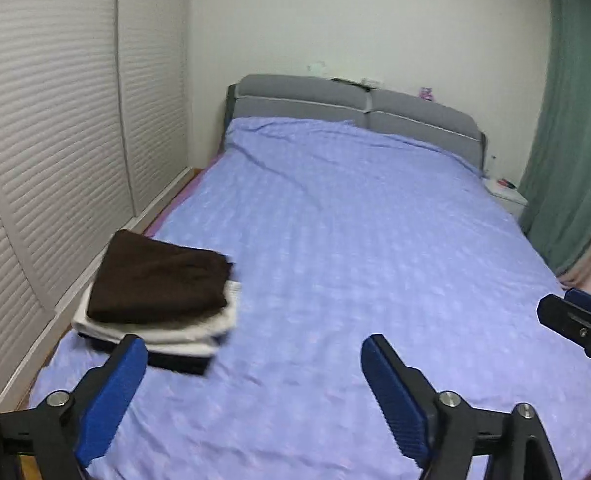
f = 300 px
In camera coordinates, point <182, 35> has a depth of 177cm.
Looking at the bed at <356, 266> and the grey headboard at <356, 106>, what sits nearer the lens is the bed.
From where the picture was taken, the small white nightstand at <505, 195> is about 200cm away.
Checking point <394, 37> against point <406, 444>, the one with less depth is point <406, 444>.
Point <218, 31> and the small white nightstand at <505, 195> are 255cm apart.
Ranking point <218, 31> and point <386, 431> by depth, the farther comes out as point <218, 31>.
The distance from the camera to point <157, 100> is 169cm.
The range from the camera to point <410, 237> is 100cm.
